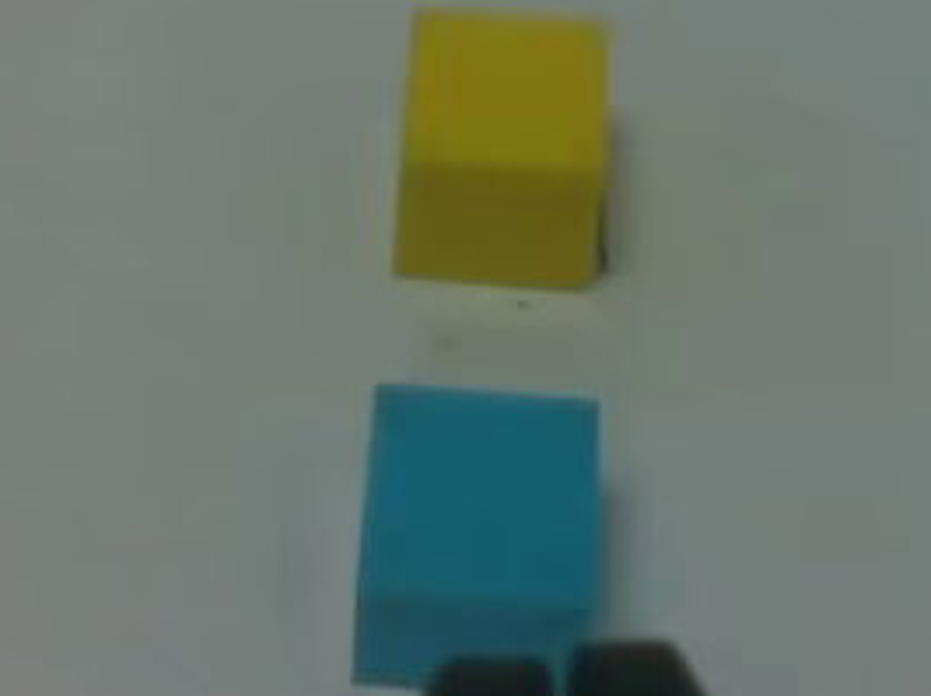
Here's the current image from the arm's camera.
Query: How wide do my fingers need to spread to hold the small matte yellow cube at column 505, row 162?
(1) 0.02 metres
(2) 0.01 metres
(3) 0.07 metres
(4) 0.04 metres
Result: (4) 0.04 metres
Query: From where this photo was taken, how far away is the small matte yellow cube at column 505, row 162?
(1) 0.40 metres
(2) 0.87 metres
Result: (1) 0.40 metres
